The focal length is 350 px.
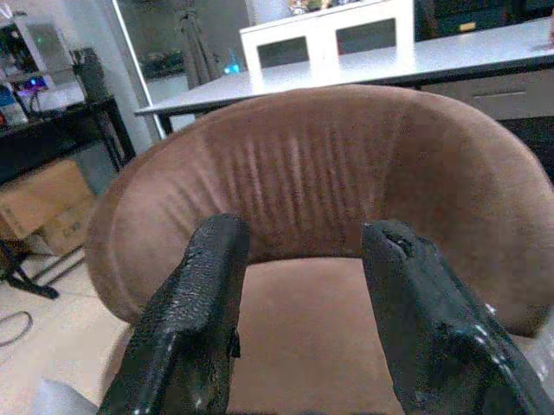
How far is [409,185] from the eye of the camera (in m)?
0.663

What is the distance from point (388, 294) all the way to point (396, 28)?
1481 millimetres

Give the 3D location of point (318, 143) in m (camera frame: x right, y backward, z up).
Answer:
(0.081, -0.768, 0.137)

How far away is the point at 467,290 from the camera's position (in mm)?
67

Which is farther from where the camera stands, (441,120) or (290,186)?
(290,186)

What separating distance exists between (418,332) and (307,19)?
1530mm

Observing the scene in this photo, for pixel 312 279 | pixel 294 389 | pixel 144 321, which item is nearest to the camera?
pixel 144 321

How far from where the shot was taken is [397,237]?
0.085 m

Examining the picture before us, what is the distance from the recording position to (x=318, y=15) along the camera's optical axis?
54.01 inches

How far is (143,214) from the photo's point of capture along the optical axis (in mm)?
717

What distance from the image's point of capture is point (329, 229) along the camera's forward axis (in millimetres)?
784

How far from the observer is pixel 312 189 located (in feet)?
2.544

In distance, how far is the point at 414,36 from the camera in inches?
52.47

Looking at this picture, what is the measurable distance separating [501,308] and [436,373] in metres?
0.584

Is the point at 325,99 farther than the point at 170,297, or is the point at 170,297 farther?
the point at 325,99

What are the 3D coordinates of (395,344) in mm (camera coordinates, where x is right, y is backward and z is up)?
(23, -72, -28)

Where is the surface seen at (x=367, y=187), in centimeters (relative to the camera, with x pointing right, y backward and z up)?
(17.9, -73.1, 4.1)

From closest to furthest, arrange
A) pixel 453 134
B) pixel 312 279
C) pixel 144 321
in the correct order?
pixel 144 321 < pixel 453 134 < pixel 312 279

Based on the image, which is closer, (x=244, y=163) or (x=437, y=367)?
(x=437, y=367)

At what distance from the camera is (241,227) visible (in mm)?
92

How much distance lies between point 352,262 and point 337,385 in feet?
1.030

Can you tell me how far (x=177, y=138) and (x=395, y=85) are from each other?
0.524 m

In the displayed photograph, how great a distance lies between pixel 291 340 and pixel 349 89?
537mm
